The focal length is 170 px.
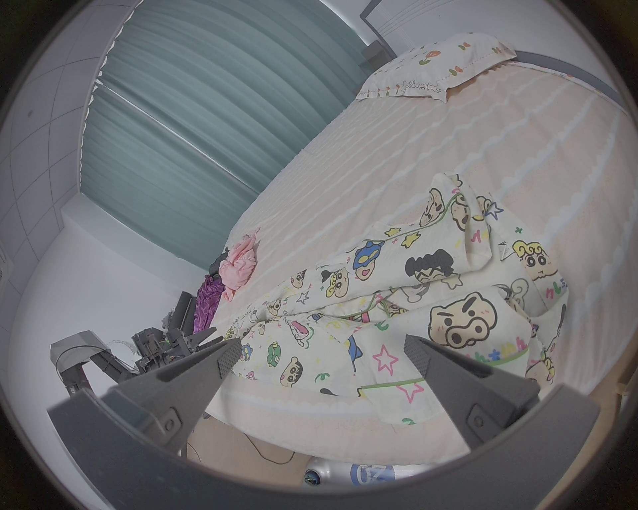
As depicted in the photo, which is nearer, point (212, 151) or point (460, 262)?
point (460, 262)

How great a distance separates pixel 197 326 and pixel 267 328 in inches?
27.84

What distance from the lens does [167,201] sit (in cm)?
153.4

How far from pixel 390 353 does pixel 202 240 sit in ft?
8.166

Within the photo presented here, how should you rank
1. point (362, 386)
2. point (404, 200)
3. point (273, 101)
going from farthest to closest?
point (273, 101), point (404, 200), point (362, 386)

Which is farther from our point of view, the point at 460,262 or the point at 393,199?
the point at 393,199

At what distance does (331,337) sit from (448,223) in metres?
0.183

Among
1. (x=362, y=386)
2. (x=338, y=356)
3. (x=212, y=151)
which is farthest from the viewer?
(x=212, y=151)

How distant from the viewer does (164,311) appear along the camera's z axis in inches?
70.36

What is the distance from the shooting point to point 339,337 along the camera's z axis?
0.175 meters

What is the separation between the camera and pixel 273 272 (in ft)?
1.448

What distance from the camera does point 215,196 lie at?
1614 mm

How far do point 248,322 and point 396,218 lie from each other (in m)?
0.357

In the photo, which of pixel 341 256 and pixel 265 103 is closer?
pixel 341 256

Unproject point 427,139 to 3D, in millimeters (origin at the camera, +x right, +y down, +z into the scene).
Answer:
(211, -226, 259)

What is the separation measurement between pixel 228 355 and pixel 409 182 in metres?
0.313

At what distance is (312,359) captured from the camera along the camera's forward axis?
0.208 meters

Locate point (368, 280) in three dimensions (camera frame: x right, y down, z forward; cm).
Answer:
(5.6, 2.8, 18.7)

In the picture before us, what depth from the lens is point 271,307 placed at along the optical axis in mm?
311

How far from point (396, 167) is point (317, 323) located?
306 millimetres

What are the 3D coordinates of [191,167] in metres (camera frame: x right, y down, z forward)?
(-1.263, -0.871, 1.349)

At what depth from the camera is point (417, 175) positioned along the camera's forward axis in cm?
24.3

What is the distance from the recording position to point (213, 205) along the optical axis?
1683mm
